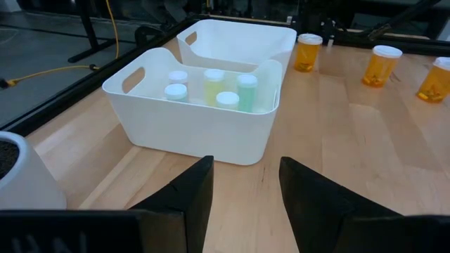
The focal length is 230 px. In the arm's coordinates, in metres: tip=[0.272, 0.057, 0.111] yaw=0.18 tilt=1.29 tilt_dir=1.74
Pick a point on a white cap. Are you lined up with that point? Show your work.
White cap: at (384, 51)
Going straight down, the gripper lands: below the image
Offset right in the image ≈ 0.269 m
Offset up in the image ≈ 0.326 m
Image right, in the arm's axes = (cos(yaw), sin(yaw)) = (cos(0.18), sin(0.18)) = (0.984, 0.179)
Image up, in the arm's axes = (-sin(yaw), cos(yaw)) = (-0.179, 0.984)
Move = offset right * image right + offset up * image up = 0.269 * (0.984, 0.179) + 0.326 * (-0.179, 0.984) = (0.206, 0.369) m
Goal = tip + move = (0.272, 0.057) + (0.206, 0.369) = (0.478, 0.426) m
Distance to move = sqrt(0.206^2 + 0.369^2) = 0.423 m
Lined up (within 0.02 m)? 0.423 >= 0.02, so no
